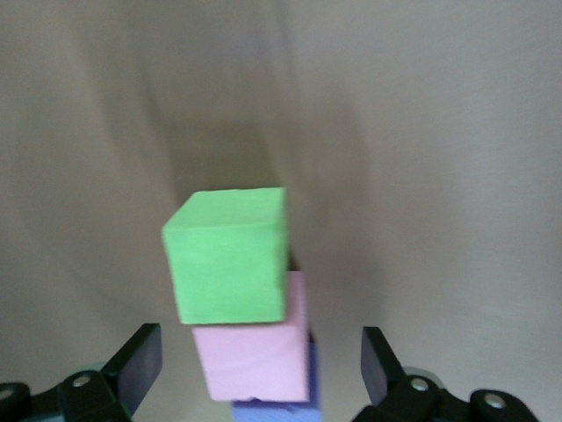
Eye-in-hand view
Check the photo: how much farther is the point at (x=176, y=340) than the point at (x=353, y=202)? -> Depth difference is 8.4 centimetres.
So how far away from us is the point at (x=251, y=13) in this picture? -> About 18.5 centimetres from the camera.
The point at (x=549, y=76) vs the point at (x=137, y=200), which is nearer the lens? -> the point at (x=549, y=76)
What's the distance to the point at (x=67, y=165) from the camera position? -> The point at (x=67, y=165) sits about 25.1 centimetres away.
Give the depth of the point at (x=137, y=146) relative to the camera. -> The point at (x=137, y=146) sits about 23.3 centimetres away.
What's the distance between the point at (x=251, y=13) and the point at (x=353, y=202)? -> Somewhere around 12.4 centimetres.
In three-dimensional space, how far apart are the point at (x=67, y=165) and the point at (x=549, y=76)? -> I'd say 30.6 centimetres.
